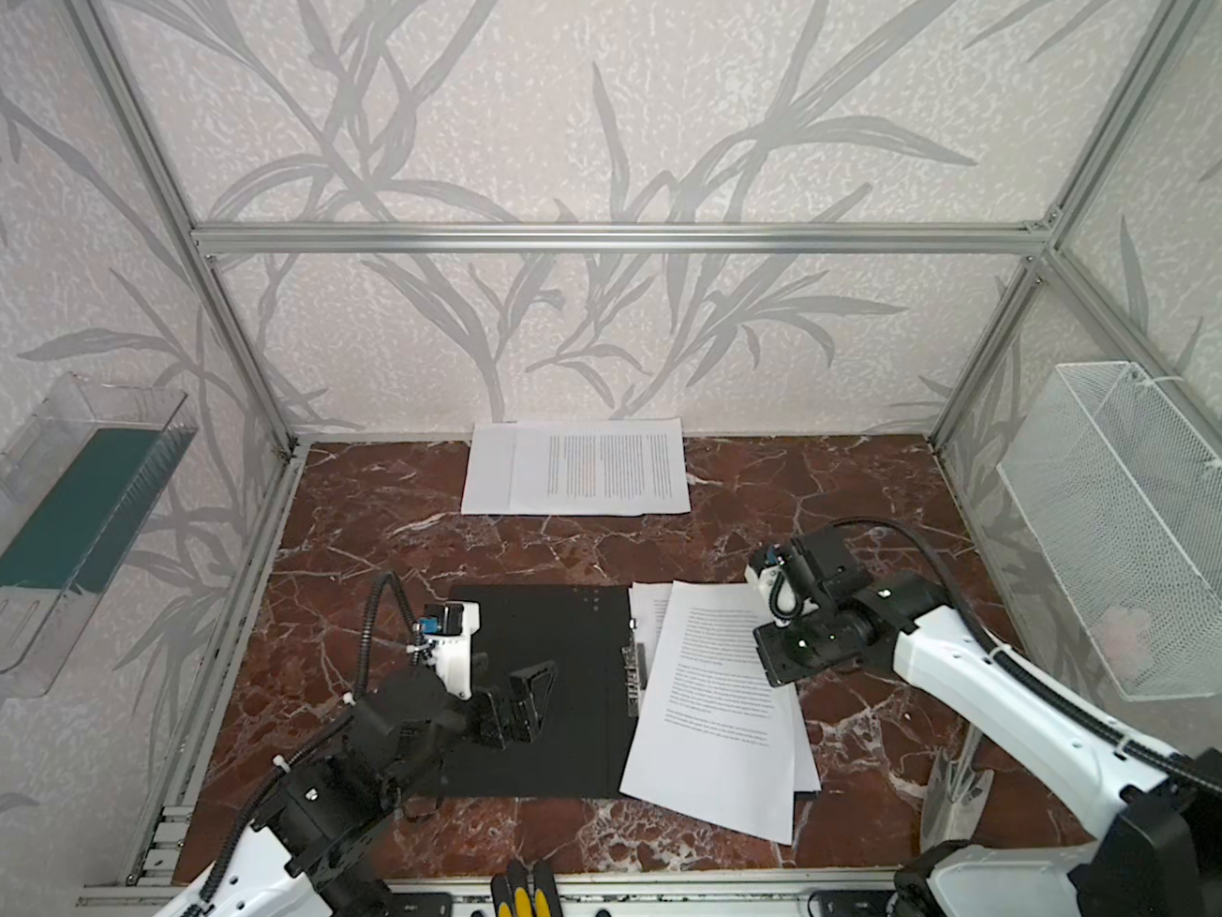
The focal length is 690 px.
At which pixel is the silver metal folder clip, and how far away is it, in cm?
(632, 654), 96.0 cm
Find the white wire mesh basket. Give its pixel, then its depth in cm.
(1190, 589), 62.9 cm
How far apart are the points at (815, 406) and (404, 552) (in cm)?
76.0
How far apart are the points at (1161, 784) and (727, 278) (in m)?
0.812
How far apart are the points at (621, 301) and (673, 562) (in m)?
0.414
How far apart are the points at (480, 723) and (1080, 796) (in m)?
0.474
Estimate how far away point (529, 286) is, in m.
1.046
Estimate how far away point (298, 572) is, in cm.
105.7
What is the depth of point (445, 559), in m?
1.080
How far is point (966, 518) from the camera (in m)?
1.178
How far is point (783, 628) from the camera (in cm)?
75.3
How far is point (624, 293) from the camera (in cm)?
106.4
